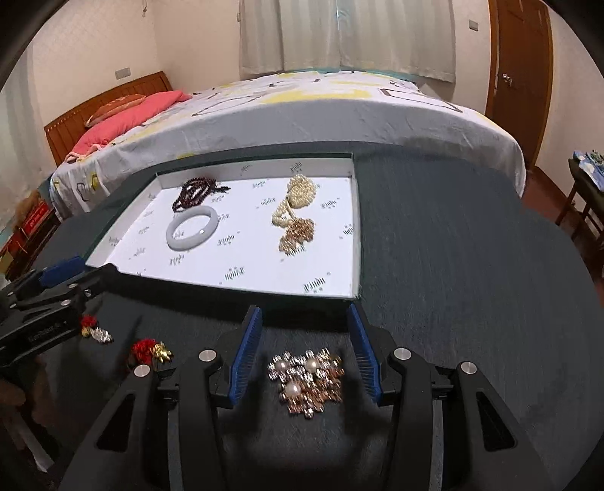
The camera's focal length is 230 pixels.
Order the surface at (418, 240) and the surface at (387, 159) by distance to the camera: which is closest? the surface at (418, 240)
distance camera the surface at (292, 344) 0.153m
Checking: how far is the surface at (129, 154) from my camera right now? 0.529m
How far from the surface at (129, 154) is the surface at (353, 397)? 0.826m
